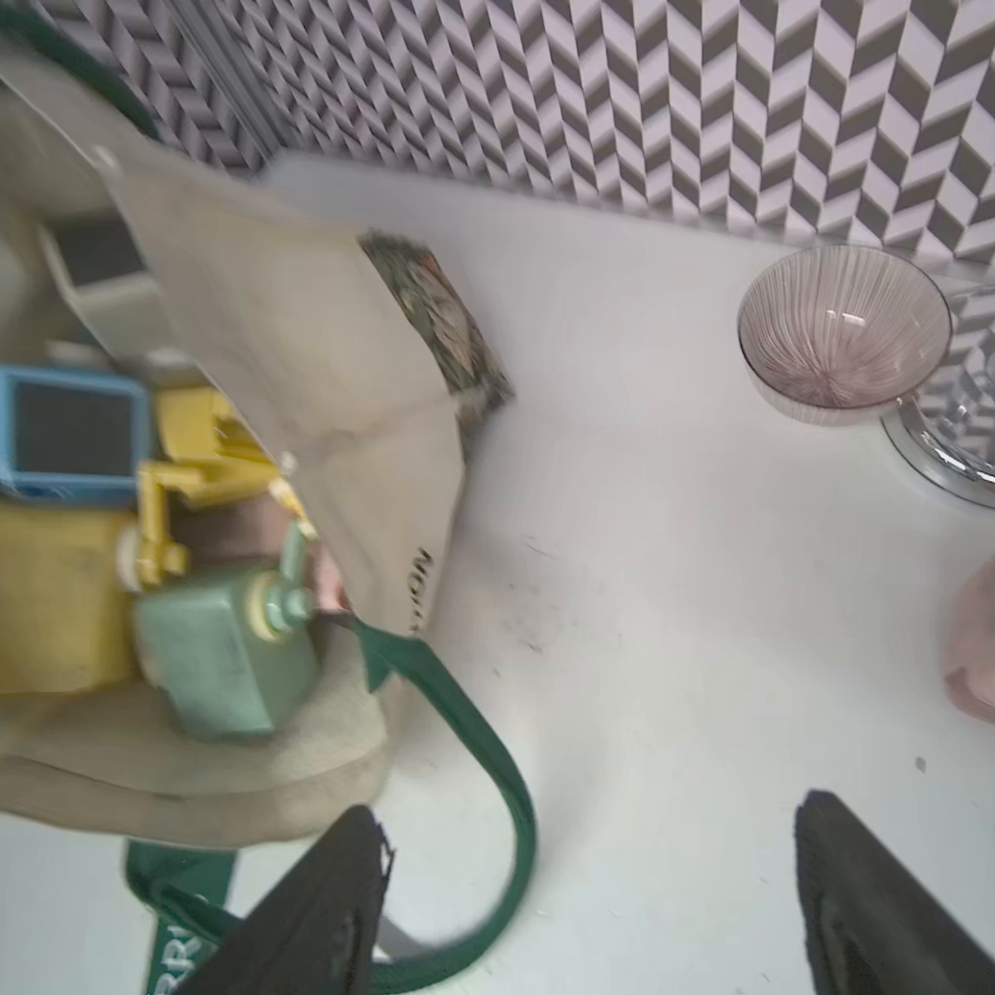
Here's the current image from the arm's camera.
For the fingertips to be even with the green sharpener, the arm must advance 17 centimeters.
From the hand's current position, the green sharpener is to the left.
